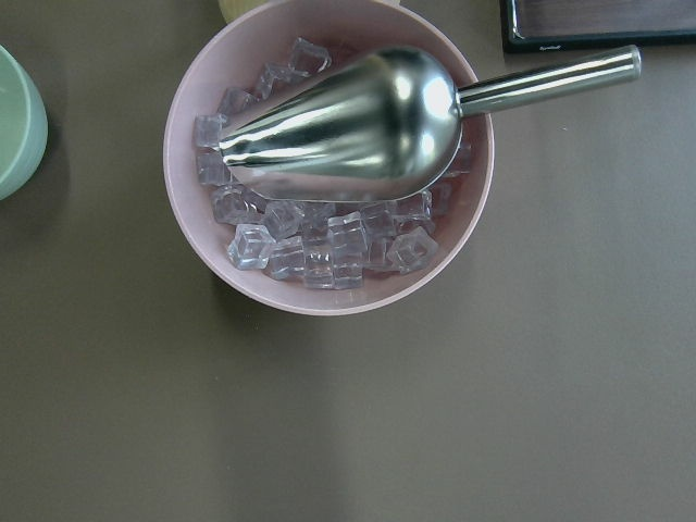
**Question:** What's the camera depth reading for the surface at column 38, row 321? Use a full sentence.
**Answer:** The surface at column 38, row 321 sits 40.2 cm from the camera.

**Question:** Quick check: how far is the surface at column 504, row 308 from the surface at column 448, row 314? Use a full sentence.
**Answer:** The surface at column 504, row 308 and the surface at column 448, row 314 sit about 4.3 cm from each other.

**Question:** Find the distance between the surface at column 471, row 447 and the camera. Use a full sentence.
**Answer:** The distance between the lens and the surface at column 471, row 447 is 38.5 cm.

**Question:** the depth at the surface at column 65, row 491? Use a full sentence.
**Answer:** The camera's distance to the surface at column 65, row 491 comes out to 39.2 cm.

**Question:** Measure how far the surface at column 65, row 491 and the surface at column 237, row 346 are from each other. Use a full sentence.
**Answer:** The 3D distance between the surface at column 65, row 491 and the surface at column 237, row 346 comes to 17.5 cm.

